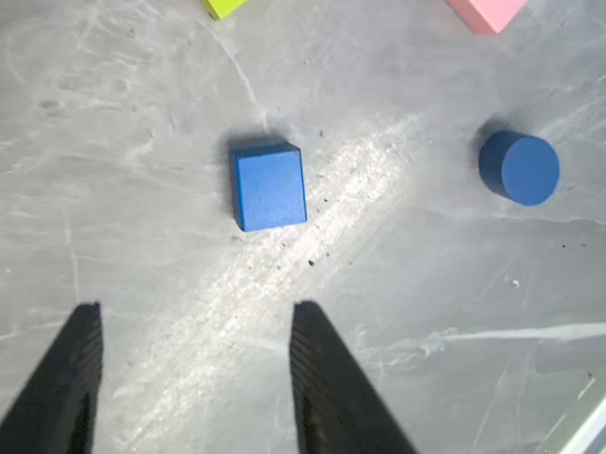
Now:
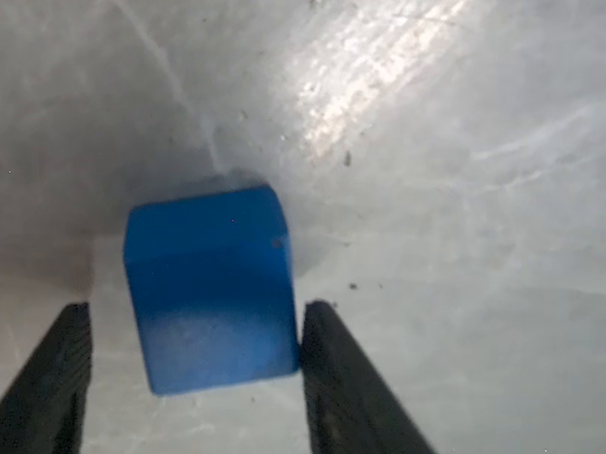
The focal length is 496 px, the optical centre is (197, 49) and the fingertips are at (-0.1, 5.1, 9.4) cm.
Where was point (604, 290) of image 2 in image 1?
[439, 210]
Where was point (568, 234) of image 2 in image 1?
[417, 177]
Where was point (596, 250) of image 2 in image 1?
[431, 187]
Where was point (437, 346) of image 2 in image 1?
[368, 236]
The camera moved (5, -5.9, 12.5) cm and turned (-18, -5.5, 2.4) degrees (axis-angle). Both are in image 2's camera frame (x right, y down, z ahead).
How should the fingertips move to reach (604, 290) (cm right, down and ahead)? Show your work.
Match in image 1: (439, 210)
Lens distortion: small
Without the rotation = (439, 210) rotated by (18, 5.5, -2.4) degrees = (491, 42)
Shift in y = 42 - 290 = -248 px
Pixels from centre = 42 - 49 = -7 px
Depth = (focal length × move down - pixels from centre × move ahead) / shift = (496 × (-5.9) - (-7) × 12.5) / (-248) = (-2926.4 - (-87.5)) / (-248) = -2838.9 / (-248) = 11.4 cm
Right of the camera ≈ 9.4 cm
Down from the camera ≈ 5.2 cm
Offset = (right, down, depth) - fingertips = (9.4, 5.2, 11.4) - (-0.1, 5.1, 9.4) = (9.5, 0.1, 2.0) cm
Is that point where the fingertips would close? no
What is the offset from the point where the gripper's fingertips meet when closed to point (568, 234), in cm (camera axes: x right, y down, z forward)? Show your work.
Match in image 1: (417, 177)
Lens distortion: small
Without the rotation = (417, 177) rotated by (18, 5.5, -2.4) degrees = (472, 10)
Shift in y = 10 - 234 = -224 px
Pixels from centre = 10 - 49 = -39 px
Depth = (focal length × move down - pixels from centre × move ahead) / shift = (496 × (-5.9) - (-39) × 12.5) / (-224) = (-2926.4 - (-487.5)) / (-224) = -2438.9 / (-224) = 10.9 cm
Right of the camera ≈ 8.2 cm
Down from the camera ≈ 3.8 cm
Offset = (right, down, depth) - fingertips = (8.2, 3.8, 10.9) - (-0.1, 5.1, 9.4) = (8.3, -1.3, 1.5) cm
Is that point where the fingertips would close? no
